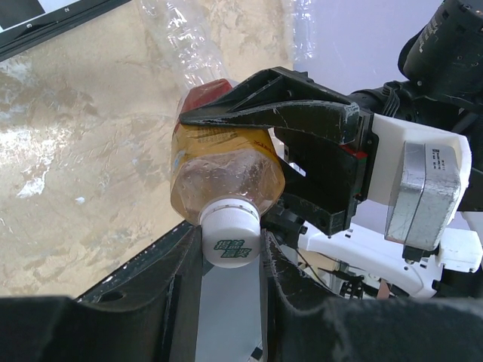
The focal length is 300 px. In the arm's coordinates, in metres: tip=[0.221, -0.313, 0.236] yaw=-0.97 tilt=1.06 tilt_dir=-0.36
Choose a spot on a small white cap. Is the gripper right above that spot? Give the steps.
Small white cap: pixel (229, 220)
Spot straight below the gripper: (33, 165)
Error right in the image ≈ -0.011 m, ignoring height (the point only appears right of the landing spot because of the viewpoint)
Error up in the image ≈ 0.014 m, ignoring height (the point only appears below the landing spot because of the viewpoint)
Image right, in the arm's axes = (cos(yaw), sin(yaw)) = (cos(-0.97), sin(-0.97)) = (0.565, -0.825)
Image up, in the arm's axes = (-sin(yaw), cos(yaw)) = (0.825, 0.565)
Move = error right × image right + error up × image up = -0.011 × (0.565, -0.825) + 0.014 × (0.825, 0.565) = (0.005, 0.017) m
Goal = tip + move = (0.221, -0.313) + (0.005, 0.017) = (0.226, -0.296) m
Length of the move = √(0.005² + 0.017²) = 0.018 m
Lined up (within 0.02 m)? 0.018 < 0.02, so yes
